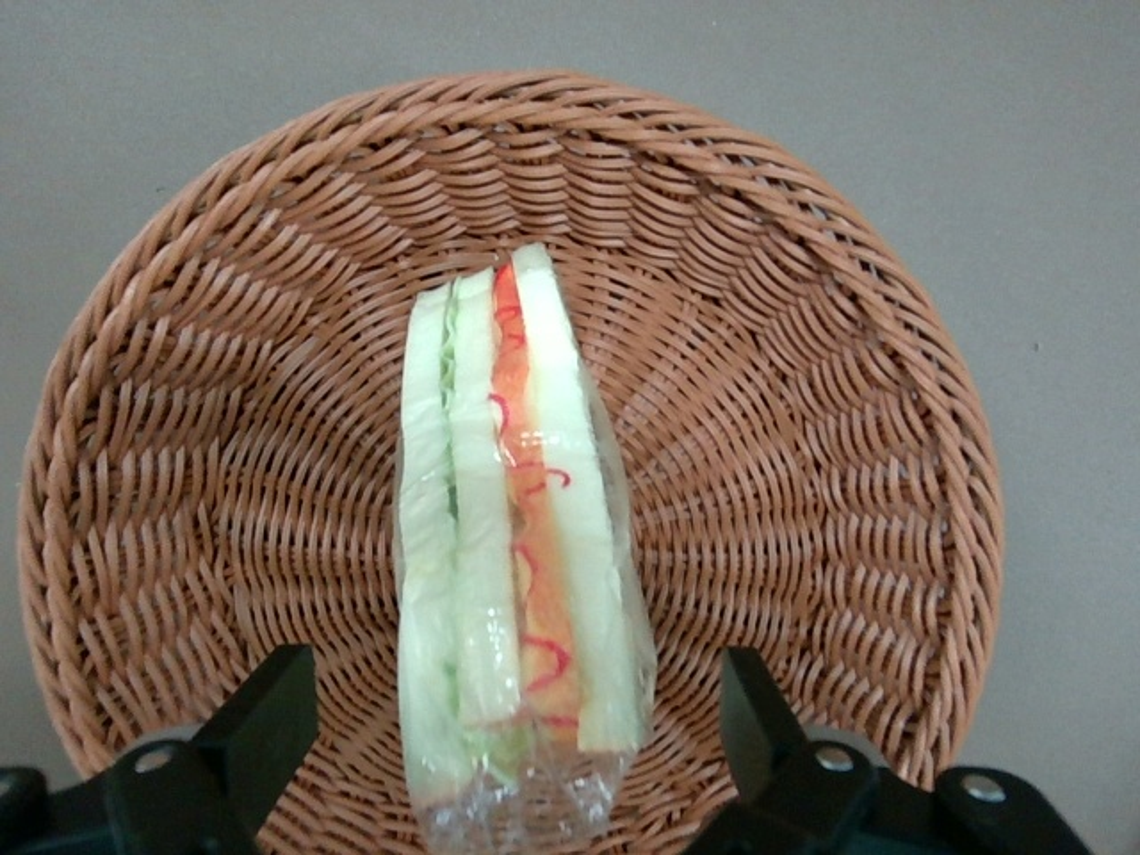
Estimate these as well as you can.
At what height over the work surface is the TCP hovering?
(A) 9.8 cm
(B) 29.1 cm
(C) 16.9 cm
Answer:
A
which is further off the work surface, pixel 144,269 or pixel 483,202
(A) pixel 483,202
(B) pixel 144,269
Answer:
B
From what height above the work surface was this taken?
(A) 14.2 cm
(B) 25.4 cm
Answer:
B
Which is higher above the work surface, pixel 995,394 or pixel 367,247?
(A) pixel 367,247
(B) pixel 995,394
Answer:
A
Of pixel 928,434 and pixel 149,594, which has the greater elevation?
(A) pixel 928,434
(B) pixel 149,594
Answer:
A
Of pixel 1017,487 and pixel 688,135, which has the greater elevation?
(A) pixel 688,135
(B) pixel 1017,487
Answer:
A
